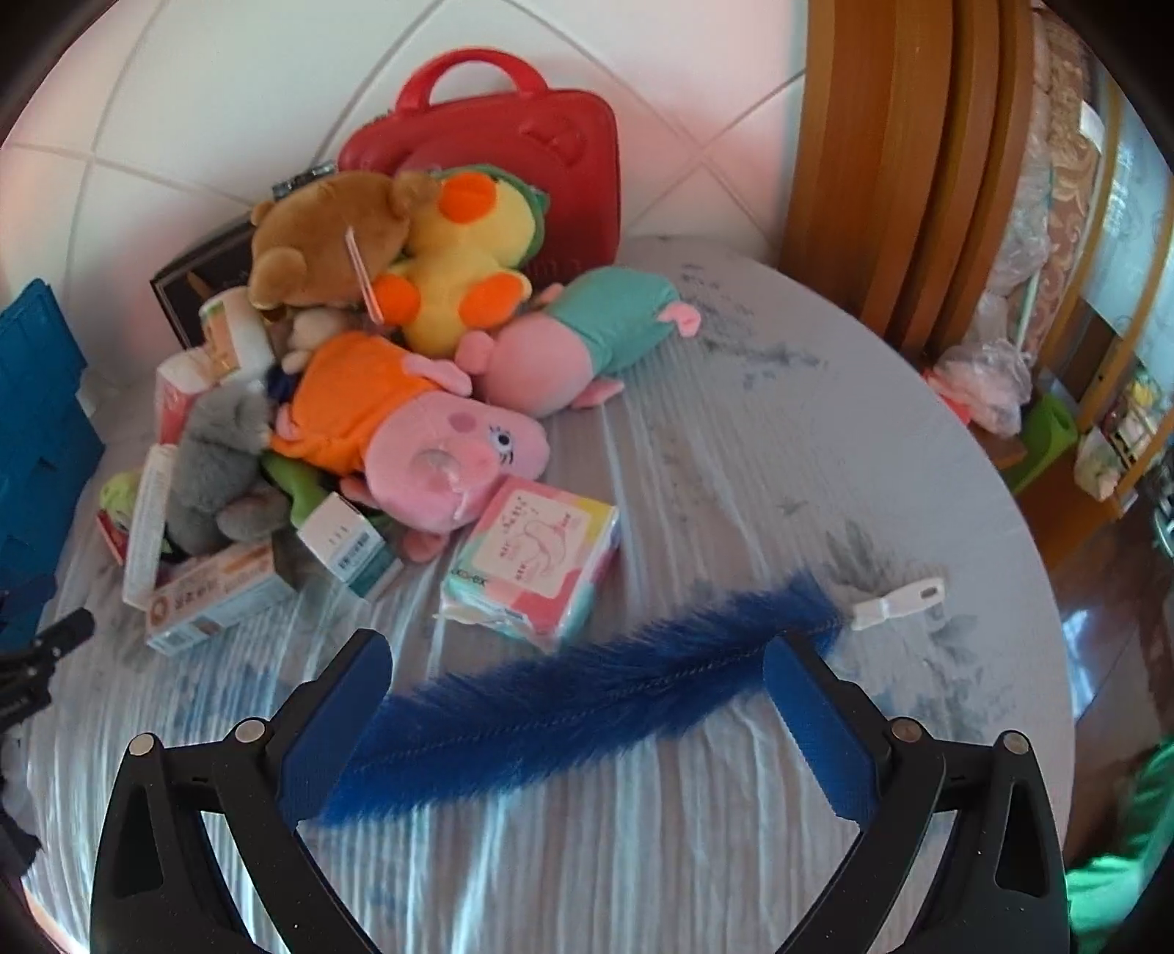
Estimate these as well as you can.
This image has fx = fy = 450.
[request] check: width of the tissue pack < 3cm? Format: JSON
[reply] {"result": false}
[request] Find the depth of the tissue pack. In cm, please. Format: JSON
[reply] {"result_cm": 21.9}
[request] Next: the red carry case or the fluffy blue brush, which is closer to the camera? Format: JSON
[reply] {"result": "fluffy blue brush"}
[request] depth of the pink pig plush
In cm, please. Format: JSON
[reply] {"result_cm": 22.9}
